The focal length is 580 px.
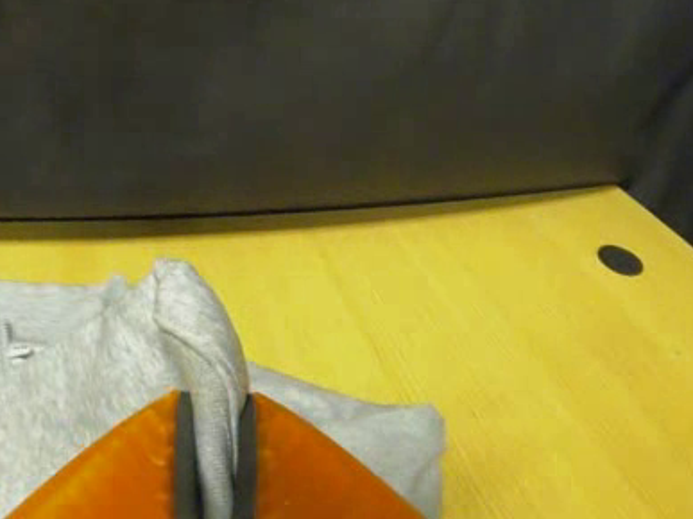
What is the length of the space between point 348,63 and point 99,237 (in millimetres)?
249

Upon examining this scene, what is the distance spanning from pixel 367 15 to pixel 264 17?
77mm

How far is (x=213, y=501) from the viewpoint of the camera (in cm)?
10.1

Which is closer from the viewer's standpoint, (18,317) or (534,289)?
(18,317)

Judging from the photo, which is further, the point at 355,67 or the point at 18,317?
the point at 355,67

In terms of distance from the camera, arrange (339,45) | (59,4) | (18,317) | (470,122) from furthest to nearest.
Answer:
(470,122)
(339,45)
(18,317)
(59,4)

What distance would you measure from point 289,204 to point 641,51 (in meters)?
0.40

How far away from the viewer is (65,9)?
0.986 feet

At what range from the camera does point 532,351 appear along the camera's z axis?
0.43m

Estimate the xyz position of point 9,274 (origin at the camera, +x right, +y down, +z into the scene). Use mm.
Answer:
(-244, 22, 370)

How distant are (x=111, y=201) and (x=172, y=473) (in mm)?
363

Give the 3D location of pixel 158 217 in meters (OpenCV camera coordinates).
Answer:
(-0.156, -0.037, 0.456)

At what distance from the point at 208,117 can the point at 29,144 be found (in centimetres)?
13.7

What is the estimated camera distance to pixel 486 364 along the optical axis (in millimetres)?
407

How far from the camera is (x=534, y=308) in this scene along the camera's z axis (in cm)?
46.5

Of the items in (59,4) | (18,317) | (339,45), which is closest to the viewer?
(59,4)

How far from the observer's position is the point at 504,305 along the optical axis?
0.46m

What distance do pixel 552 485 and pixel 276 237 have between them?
1.012 feet

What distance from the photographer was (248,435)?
0.407ft

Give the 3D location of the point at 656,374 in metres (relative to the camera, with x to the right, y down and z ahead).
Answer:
(0.264, 0.120, 0.427)

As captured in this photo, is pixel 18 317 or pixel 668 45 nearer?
pixel 18 317

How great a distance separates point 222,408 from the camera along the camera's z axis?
0.446ft

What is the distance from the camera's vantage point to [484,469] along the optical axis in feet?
1.10
